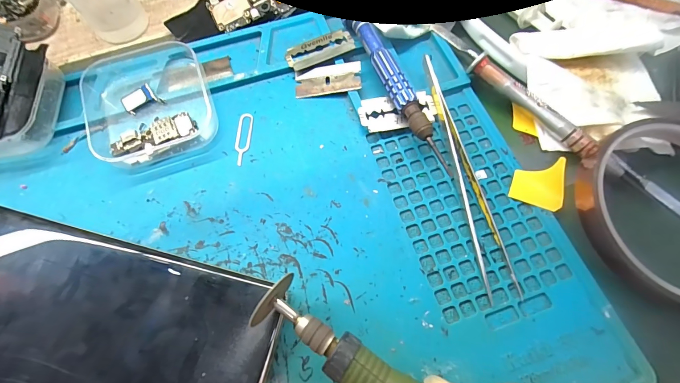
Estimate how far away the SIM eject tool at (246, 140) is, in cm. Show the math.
Edge pixels: (247, 113), (238, 166)
Actual size across the line of sight ~ 3.0 cm
Apparent size = sqrt((247 - 238)**2 + (166 - 113)**2) = 54 px
Focal length ~ 310 px
Depth = focal length * actual size / apparent size = 310 * 3.0 / 54 = 17.2 cm
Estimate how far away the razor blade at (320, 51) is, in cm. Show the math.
Edge pixels: (287, 62), (352, 37)
Actual size across the line of sight ~ 4.3 cm
Apparent size = sqrt((352 - 287)**2 + (62 - 37)**2) = 70 px
Depth = focal length * actual size / apparent size = 310 * 4.3 / 70 = 19.0 cm
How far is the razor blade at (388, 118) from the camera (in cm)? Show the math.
Edge pixels: (358, 117), (435, 106)
Actual size across the line of sight ~ 4.3 cm
Apparent size = sqrt((435 - 358)**2 + (117 - 106)**2) = 78 px
Depth = focal length * actual size / apparent size = 310 * 4.3 / 78 = 17.1 cm
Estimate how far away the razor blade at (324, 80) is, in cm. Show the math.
Edge pixels: (295, 87), (360, 76)
Actual size across the line of sight ~ 3.8 cm
Apparent size = sqrt((360 - 295)**2 + (87 - 76)**2) = 66 px
Depth = focal length * actual size / apparent size = 310 * 3.8 / 66 = 17.8 cm
